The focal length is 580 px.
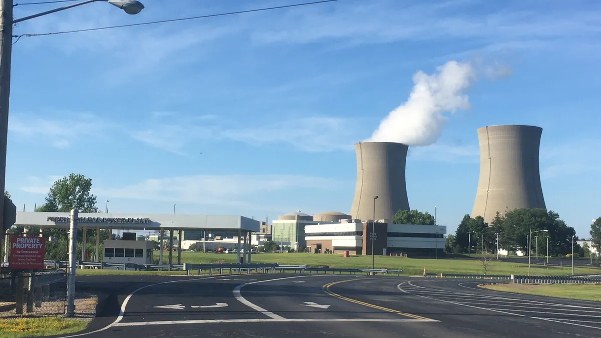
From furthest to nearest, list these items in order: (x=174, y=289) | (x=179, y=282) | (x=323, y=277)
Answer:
(x=323, y=277), (x=179, y=282), (x=174, y=289)

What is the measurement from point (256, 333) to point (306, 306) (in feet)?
23.4

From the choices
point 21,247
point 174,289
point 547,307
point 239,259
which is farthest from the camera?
point 239,259

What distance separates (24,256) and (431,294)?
19403 mm

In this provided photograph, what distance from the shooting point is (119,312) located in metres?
17.6

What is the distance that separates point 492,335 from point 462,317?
3.88 metres

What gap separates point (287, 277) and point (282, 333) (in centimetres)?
3190

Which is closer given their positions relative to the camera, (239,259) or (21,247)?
(21,247)

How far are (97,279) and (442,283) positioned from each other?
2455cm

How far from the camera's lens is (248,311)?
18328 mm

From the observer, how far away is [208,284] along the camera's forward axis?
31.5 meters

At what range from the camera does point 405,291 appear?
31688 mm

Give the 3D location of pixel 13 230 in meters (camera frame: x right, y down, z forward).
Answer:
(-37.90, 8.08, 77.12)

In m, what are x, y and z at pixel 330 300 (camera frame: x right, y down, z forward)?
(1.20, 5.22, 23.12)

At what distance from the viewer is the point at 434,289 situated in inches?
1371

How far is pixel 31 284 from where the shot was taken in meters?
16.6

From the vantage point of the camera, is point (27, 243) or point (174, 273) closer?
point (27, 243)

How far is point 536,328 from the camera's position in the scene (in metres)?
15.6

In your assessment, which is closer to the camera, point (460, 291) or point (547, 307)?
point (547, 307)

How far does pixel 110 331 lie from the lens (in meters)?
13.7

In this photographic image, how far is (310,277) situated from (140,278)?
46.8 ft

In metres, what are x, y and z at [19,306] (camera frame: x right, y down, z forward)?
(-7.88, 3.85, 16.39)

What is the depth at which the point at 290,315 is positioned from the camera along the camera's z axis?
684 inches
